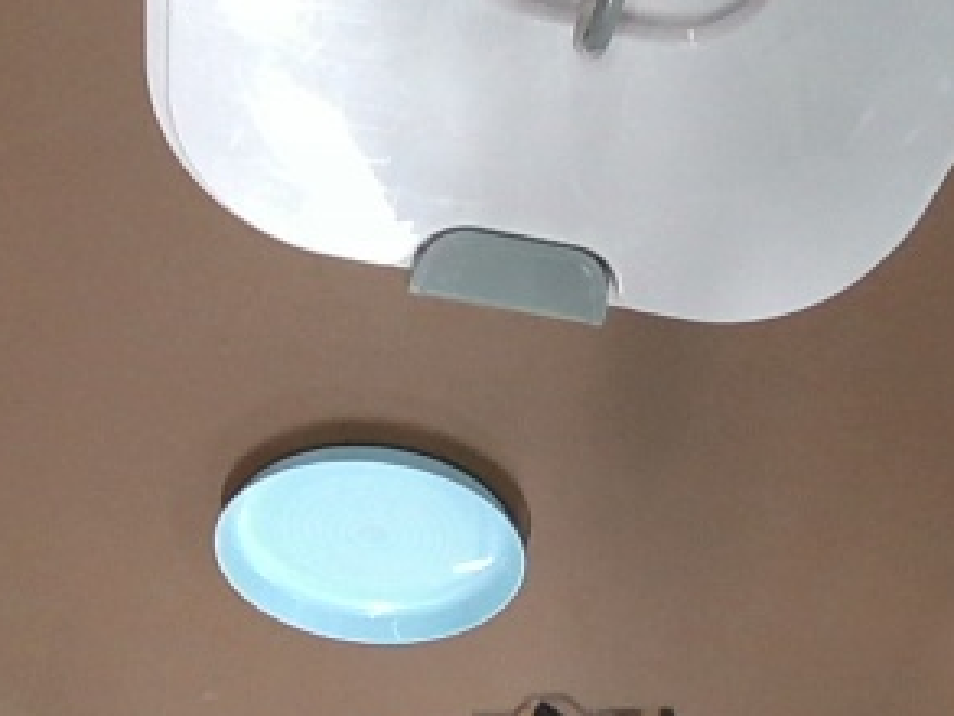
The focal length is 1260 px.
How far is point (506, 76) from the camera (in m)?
0.352
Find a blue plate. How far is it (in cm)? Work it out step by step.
Pixel: (372, 545)
Edge pixels: (216, 545), (522, 545)
Size in the image = 522 − 216 = 306 px
Actual size ≈ 18.6 cm
Distance from the camera = focal length × actual size / size in the image = 1260 × 18.6 / 306 = 76.6 cm
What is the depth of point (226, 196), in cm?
38.6
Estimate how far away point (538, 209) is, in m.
0.383
